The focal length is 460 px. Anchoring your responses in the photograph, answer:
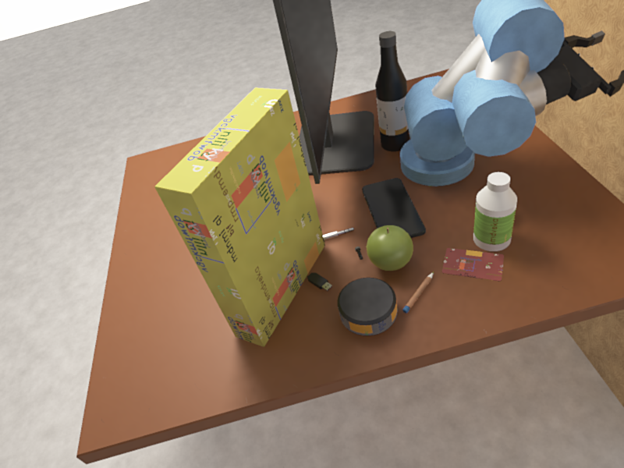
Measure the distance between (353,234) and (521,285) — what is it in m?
0.280

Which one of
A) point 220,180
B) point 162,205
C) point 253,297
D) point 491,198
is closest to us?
point 220,180

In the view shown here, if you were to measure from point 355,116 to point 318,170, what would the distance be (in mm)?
356

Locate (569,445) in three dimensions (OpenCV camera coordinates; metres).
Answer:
(0.605, 0.497, 1.086)

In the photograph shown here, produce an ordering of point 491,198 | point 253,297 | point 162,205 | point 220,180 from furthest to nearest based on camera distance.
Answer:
1. point 162,205
2. point 491,198
3. point 253,297
4. point 220,180

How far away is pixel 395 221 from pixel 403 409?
645 mm

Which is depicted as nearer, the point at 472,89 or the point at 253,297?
the point at 253,297

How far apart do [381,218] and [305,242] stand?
0.162m

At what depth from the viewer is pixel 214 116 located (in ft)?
8.446

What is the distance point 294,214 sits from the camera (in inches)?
26.97

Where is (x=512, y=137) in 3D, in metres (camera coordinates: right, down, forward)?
(0.308, -0.148, 0.709)

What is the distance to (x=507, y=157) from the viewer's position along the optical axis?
2.891 feet

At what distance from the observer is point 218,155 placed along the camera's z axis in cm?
52.1

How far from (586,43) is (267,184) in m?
0.586

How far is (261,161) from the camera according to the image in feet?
1.907

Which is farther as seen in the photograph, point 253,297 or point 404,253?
point 404,253

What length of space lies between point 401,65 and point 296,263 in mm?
2183

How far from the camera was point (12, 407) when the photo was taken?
1.453 m

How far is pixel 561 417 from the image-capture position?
113.3cm

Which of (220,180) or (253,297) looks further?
(253,297)

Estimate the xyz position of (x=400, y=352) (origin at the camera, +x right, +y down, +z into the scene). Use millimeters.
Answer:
(121, 163, 633)

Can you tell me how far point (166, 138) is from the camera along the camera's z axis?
249.8 centimetres

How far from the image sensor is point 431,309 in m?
0.674
